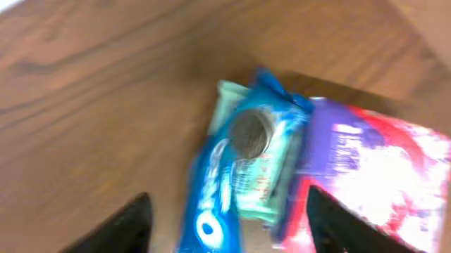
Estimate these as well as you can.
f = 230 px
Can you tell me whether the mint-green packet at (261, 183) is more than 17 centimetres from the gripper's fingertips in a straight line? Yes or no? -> no
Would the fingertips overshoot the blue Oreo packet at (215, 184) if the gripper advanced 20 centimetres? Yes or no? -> yes
